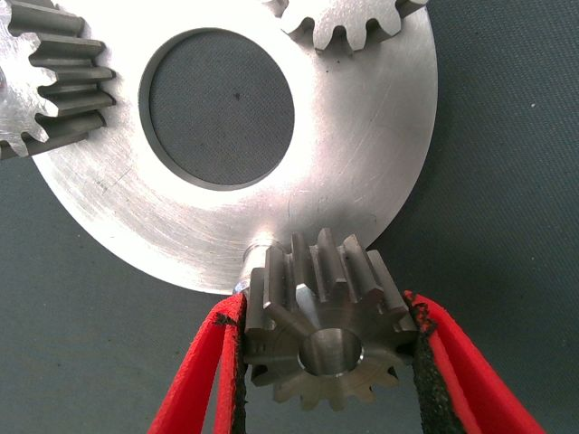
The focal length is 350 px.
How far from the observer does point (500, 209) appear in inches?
5.17

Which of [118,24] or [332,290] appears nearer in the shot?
[332,290]

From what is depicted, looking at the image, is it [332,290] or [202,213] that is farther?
[202,213]

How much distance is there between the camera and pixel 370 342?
0.082m

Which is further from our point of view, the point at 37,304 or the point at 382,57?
the point at 37,304

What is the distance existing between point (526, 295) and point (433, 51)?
10.7 cm

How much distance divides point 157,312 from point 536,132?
16.8cm

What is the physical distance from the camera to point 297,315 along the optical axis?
7.8cm

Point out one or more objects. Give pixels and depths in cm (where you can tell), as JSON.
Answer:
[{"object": "smaller gear", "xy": [321, 330], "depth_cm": 8.4}, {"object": "short peg", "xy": [261, 247]}]

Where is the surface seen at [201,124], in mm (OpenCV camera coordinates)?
(-34, -32, 125)

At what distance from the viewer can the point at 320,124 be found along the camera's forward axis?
117 millimetres

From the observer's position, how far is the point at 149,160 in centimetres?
12.4

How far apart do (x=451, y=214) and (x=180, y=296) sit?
0.387ft

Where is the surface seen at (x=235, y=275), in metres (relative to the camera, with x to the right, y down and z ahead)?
(-0.024, 0.025, 0.139)

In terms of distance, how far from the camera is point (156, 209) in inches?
5.14

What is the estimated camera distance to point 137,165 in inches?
4.91

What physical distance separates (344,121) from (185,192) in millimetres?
62

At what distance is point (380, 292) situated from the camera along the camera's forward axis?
76 millimetres
